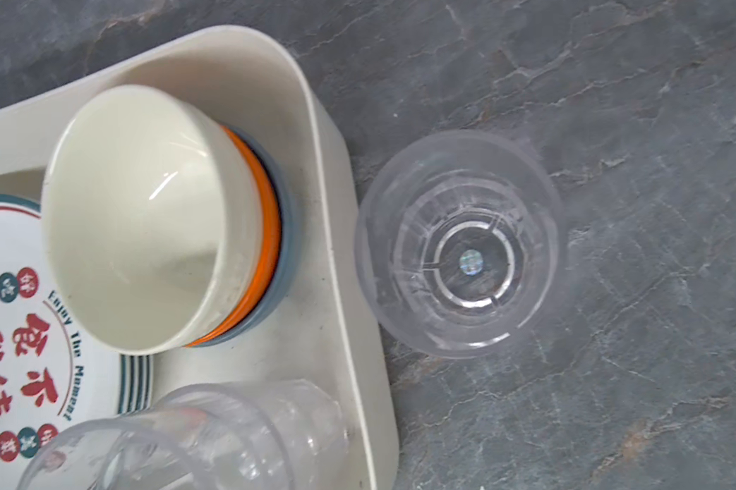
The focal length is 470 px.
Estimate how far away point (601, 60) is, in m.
0.259
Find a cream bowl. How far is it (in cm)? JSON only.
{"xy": [152, 214], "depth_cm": 26.1}
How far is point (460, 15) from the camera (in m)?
0.276
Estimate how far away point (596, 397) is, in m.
0.256
